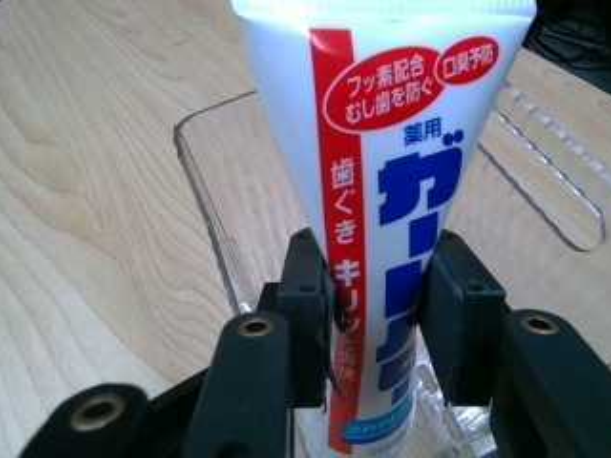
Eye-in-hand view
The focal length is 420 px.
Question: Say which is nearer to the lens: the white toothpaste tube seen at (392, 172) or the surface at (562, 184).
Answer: Closer: the white toothpaste tube seen at (392, 172)

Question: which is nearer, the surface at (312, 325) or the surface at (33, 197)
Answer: That's the surface at (312, 325).

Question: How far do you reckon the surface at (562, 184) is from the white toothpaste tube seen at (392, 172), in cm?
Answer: The distance is about 22.2 cm.

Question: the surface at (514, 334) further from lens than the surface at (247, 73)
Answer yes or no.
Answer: no

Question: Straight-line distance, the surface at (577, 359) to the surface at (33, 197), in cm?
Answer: approx 27.9 cm

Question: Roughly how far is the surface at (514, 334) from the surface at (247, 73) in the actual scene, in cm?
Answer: I get 29.8 cm.

